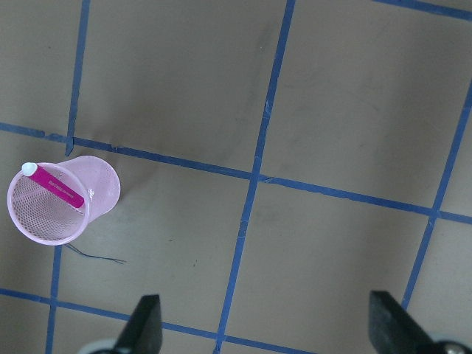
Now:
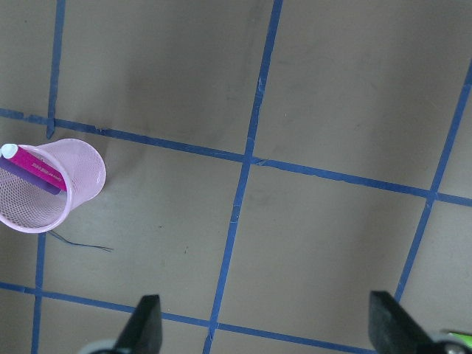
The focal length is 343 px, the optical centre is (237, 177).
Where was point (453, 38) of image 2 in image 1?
[452, 63]
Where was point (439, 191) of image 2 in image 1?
[441, 209]
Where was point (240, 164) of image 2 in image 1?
[248, 181]
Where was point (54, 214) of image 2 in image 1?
[71, 228]
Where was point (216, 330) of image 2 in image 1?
[223, 342]
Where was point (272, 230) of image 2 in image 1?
[278, 245]
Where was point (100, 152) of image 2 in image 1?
[116, 169]
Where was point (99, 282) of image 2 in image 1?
[111, 293]
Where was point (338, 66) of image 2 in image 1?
[341, 90]
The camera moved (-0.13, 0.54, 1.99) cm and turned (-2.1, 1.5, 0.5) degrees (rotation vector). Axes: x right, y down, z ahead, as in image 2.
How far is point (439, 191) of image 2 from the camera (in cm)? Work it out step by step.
Match in image 1: (441, 209)
Lens distortion: small
With the camera's turn undone = (441, 209) rotated by (2.1, -1.5, -0.5) degrees = (429, 194)
Disparity in x = 429 - 439 = -10 px
Pixels from centre = 429 - 237 = 192 px
Depth = (focal length * move right - pixels from centre * move ahead) / disparity = (343 * (-0.13) - 192 * 1.99) / (-10) = (-44.59 - 382.08) / (-10) = -426.67 / (-10) = 42.7 cm
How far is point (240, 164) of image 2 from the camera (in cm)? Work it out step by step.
Match in image 1: (248, 181)
Lens distortion: small
With the camera's turn undone = (248, 181) rotated by (2.1, -1.5, -0.5) degrees = (239, 168)
Disparity in y = 168 - 164 = 4 px, too small to triangulate
Depth ~ 42.9 cm
